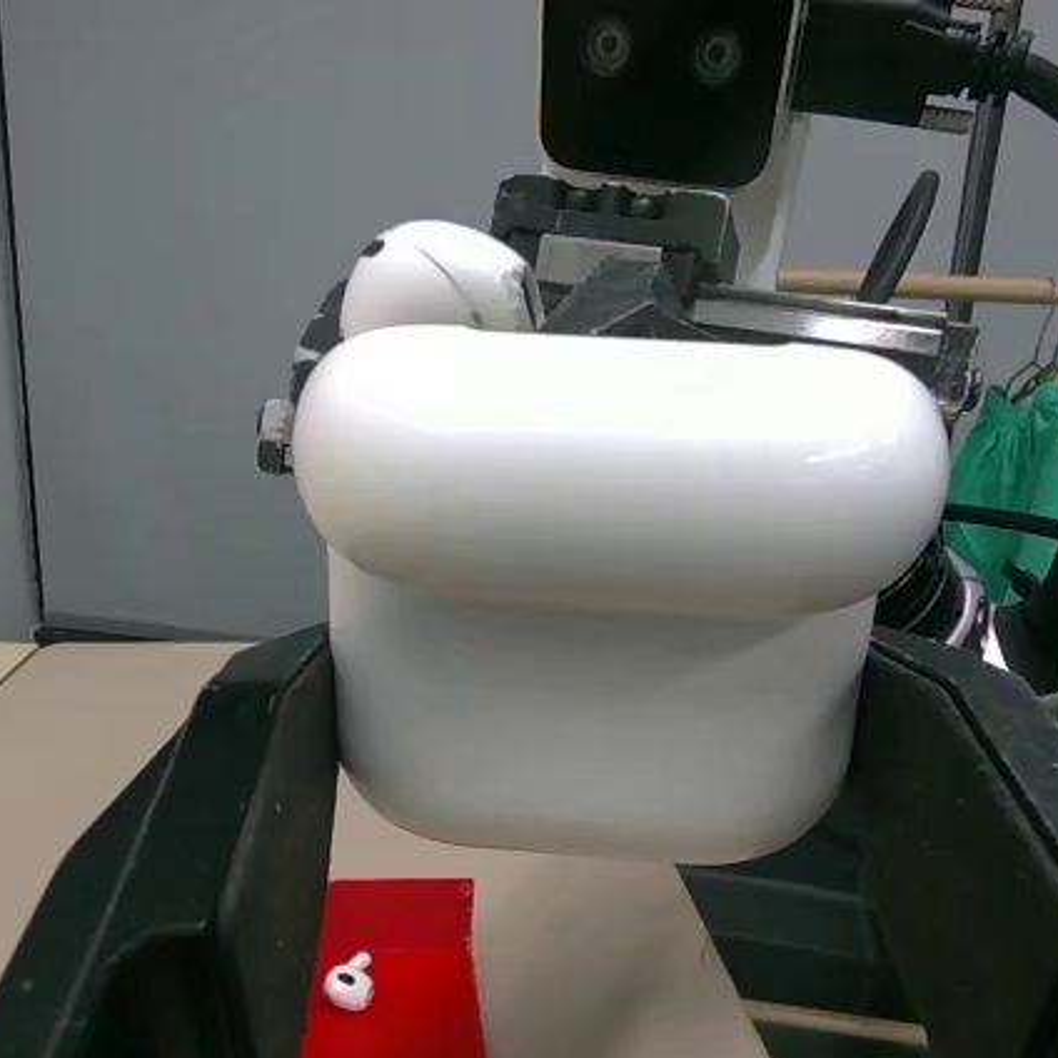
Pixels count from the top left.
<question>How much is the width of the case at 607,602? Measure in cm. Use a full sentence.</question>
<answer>The real width of the case at 607,602 is roughly 5 cm.</answer>
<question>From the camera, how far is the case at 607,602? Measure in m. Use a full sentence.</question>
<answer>The case at 607,602 appears at a camera distance of 0.08 m.</answer>
